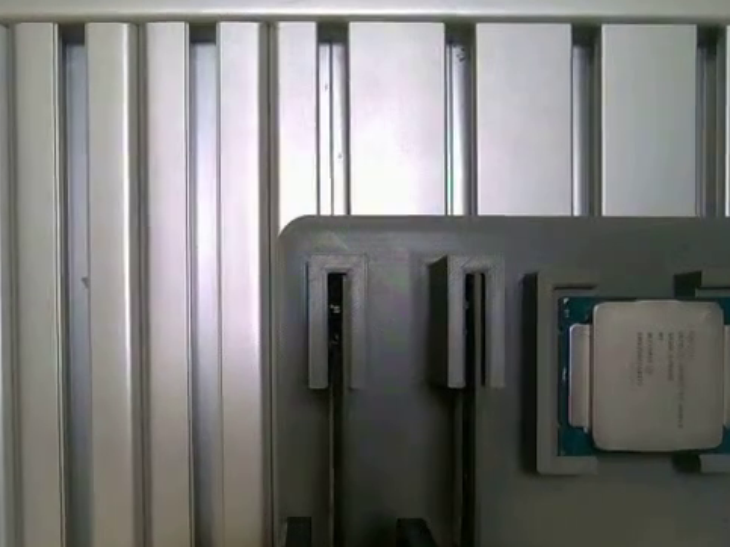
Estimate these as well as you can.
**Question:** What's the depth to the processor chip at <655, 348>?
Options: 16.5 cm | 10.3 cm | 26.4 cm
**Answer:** 16.5 cm

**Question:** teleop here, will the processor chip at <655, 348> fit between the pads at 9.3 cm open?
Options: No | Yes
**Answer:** Yes

